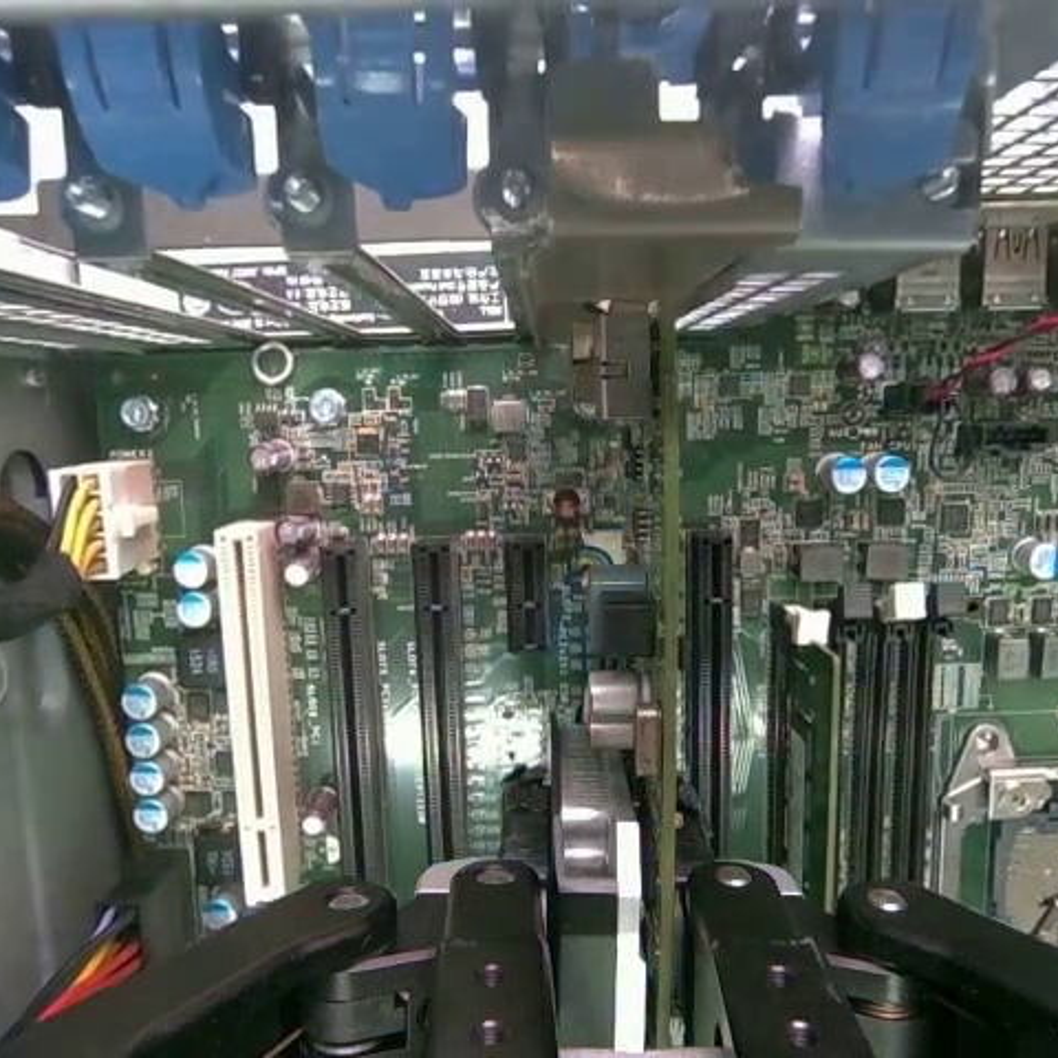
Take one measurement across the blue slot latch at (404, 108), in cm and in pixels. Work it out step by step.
Real span ≈ 1.1 cm
Opposite edges: (318, 117), (452, 104)
Apparent span = sqrt((452 - 318)^2 + (117 - 104)^2) = 135 px
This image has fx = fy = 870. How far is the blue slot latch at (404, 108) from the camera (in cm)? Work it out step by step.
Distance from the camera = focal length * real span / apparent span = 870 * 1.1 / 135 = 7.1 cm
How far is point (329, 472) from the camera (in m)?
0.19
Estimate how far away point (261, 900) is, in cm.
19.5
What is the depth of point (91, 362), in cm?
19.0
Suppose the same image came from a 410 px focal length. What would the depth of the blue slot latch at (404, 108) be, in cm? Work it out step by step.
Distance from the camera = focal length * real span / apparent span = 410 * 1.1 / 135 = 3.3 cm
